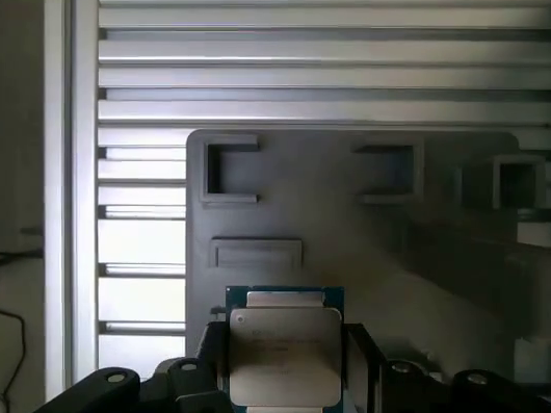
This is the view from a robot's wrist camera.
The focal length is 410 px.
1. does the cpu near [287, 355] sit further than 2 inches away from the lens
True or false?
True
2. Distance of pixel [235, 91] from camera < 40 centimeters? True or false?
True
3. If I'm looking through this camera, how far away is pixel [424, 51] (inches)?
10.8 inches
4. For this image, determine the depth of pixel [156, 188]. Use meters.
0.272 meters
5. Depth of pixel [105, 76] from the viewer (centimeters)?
26.9 centimeters
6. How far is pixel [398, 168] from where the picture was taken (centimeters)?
25.9 centimeters
